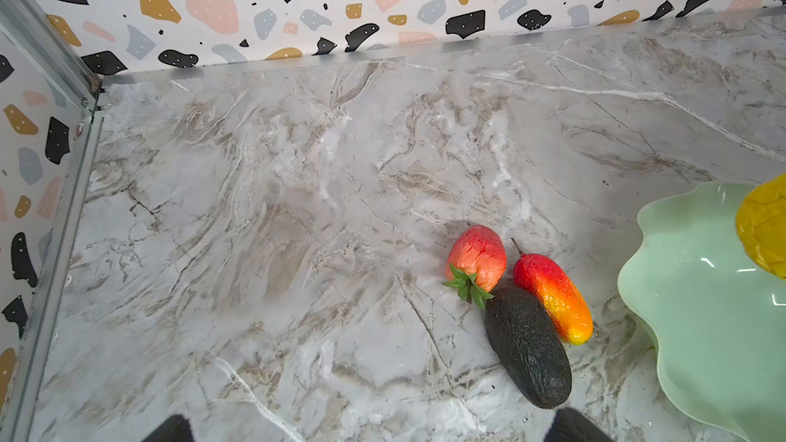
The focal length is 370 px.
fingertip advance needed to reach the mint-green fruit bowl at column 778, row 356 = 17cm
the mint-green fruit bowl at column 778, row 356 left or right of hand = Right
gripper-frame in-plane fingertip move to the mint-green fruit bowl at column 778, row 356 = 36cm right; 15cm down
